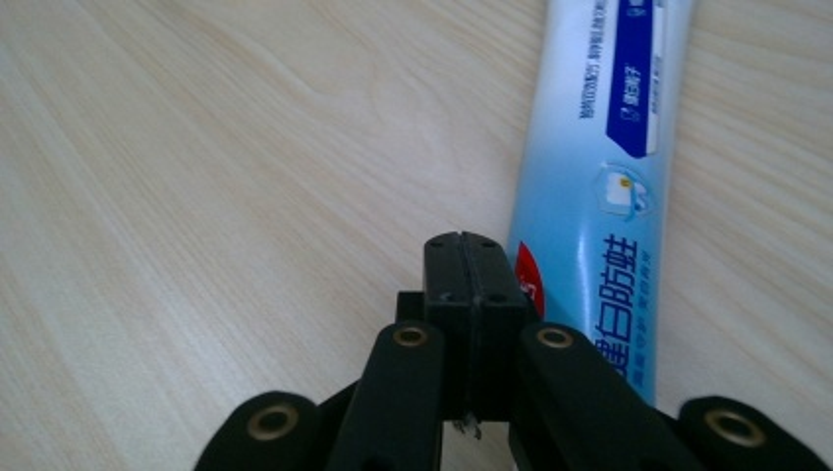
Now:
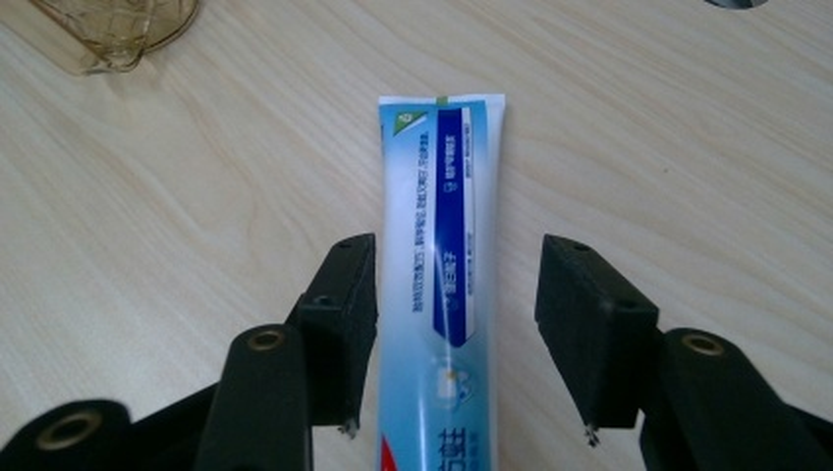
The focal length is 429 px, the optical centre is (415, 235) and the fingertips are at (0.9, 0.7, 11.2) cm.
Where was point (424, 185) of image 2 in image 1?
[602, 10]
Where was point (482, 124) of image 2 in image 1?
out of view
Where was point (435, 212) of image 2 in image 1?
[615, 32]
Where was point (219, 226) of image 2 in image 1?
[335, 89]
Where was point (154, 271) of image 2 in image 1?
[265, 134]
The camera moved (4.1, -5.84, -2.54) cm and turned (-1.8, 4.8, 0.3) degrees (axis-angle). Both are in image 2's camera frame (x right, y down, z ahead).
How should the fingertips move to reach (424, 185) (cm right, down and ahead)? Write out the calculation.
Match in image 1: (602, 10)
Lens distortion: small
Without the rotation = (602, 10) rotated by (1.8, -4.8, -0.3) degrees = (562, -1)
Parallax in y = -1 - 185 = -186 px
Pixels from centre = -1 - 235 = -236 px
Depth = (focal length * move down - pixels from centre * move ahead) / parallax = (429 * (-5.84) - (-236) * (-2.54)) / (-186) = (-2505.36 - 599.44) / (-186) = -3104.8 / (-186) = 16.7 cm
Right of the camera = (x - centre x) * depth / focal length = (424 - 415) * 16.7 / 429 = 0.4 cm
Down from the camera = (y - centre y) * depth / focal length = (185 - 235) * 16.7 / 429 = -1.9 cm
Offset = (right, down, depth) - fingertips = (0.4, -1.9, 16.7) - (0.9, 0.7, 11.2) = (-0.5, -2.6, 5.5) cm
Would the fingertips close on that exact spot? no
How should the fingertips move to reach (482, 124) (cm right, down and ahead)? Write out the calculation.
Match in image 1: out of view, so can't triangulate
Depth ~ 17.9 cm
Right of the camera = (x - centre x) * depth / focal length = (482 - 415) * 17.9 / 429 = 2.8 cm
Down from the camera = (y - centre y) * depth / focal length = (124 - 235) * 17.9 / 429 = -4.6 cm
Offset = (right, down, depth) - fingertips = (2.8, -4.6, 17.9) - (0.9, 0.7, 11.2) = (1.9, -5.3, 6.7) cm
Would the fingertips close on that exact spot? no
